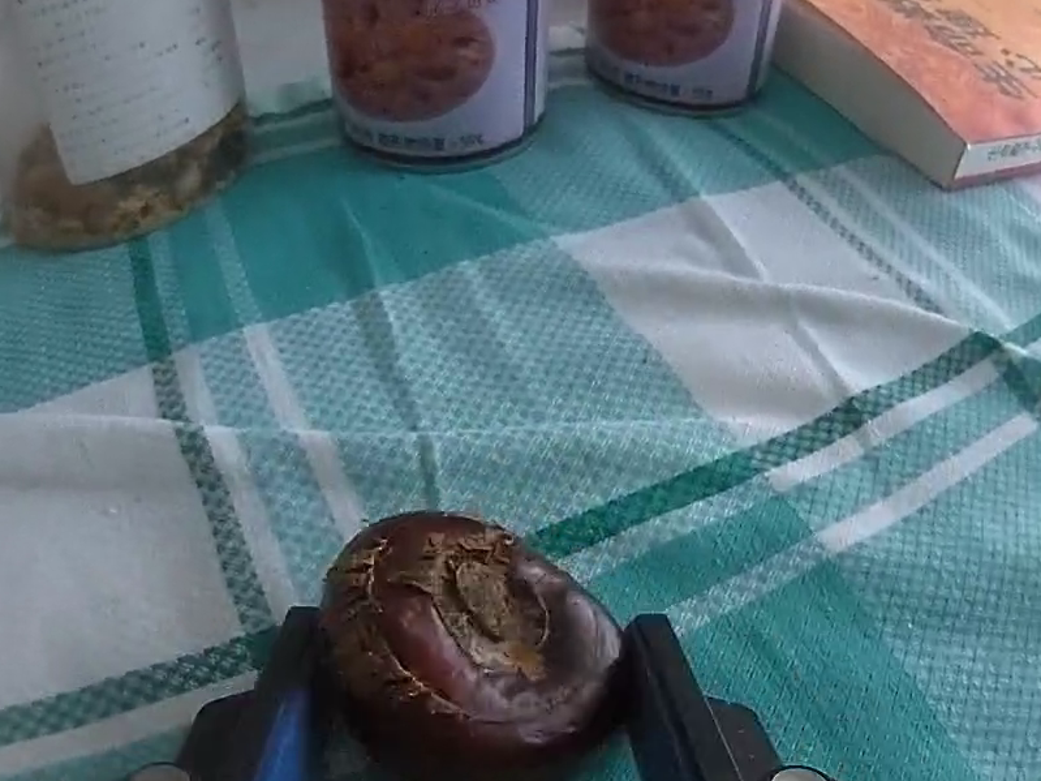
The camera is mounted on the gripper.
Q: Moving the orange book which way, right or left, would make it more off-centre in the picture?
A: right
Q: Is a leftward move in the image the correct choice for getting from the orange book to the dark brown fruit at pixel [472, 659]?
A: yes
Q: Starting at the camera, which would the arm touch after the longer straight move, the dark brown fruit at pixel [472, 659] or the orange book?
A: the orange book
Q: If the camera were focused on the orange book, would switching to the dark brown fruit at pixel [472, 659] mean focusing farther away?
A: no
